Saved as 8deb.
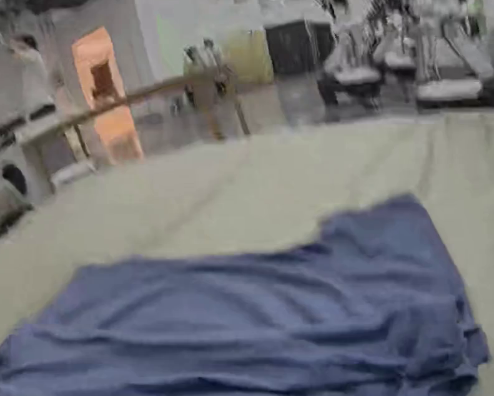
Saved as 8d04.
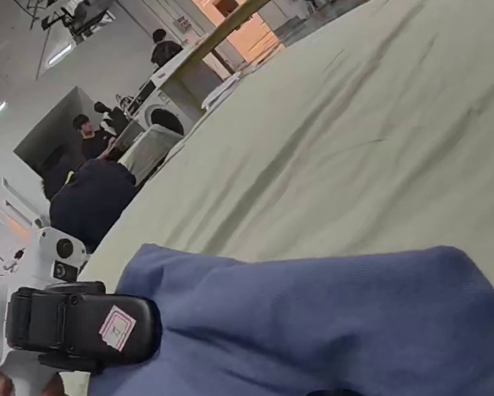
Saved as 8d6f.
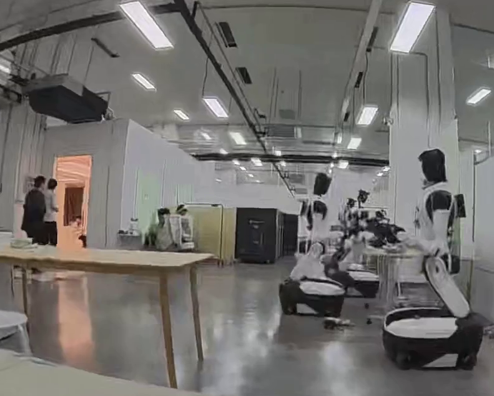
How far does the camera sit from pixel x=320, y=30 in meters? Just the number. 6.86
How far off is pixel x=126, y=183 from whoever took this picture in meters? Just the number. 7.19
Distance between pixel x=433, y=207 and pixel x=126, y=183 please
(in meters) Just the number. 6.33
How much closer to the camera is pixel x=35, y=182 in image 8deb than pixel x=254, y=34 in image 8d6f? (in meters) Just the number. 4.67
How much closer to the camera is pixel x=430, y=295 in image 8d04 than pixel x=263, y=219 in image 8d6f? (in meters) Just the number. 8.19
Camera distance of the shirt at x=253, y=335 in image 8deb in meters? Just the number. 0.35
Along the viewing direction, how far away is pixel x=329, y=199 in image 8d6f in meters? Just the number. 3.77
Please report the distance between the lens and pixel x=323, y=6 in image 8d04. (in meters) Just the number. 6.23
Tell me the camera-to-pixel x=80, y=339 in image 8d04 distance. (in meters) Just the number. 0.19
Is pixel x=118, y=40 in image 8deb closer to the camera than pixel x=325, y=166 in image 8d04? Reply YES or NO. NO
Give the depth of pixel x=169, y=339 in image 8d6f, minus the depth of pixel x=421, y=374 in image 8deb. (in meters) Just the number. 1.57
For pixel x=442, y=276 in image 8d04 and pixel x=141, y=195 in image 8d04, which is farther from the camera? pixel x=141, y=195 in image 8d04
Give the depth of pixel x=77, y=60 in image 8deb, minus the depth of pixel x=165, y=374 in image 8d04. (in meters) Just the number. 7.21
